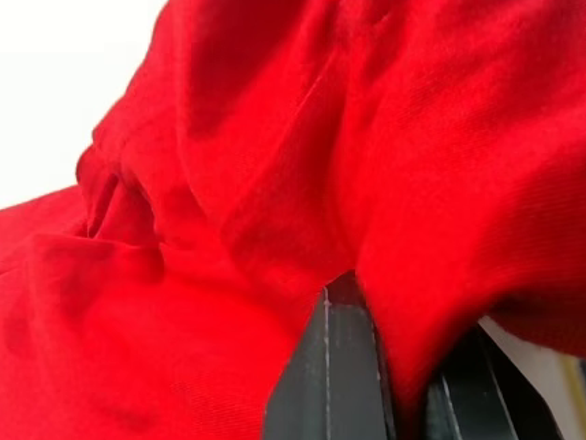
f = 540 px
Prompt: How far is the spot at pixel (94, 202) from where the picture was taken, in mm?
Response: 198 millimeters

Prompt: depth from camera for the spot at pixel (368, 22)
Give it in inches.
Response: 4.0 inches

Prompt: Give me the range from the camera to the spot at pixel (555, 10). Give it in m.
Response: 0.077 meters

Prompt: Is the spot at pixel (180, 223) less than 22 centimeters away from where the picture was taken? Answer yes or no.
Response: Yes

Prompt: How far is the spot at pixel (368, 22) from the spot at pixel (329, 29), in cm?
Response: 1.5 centimeters

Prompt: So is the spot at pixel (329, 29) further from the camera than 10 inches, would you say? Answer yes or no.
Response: No

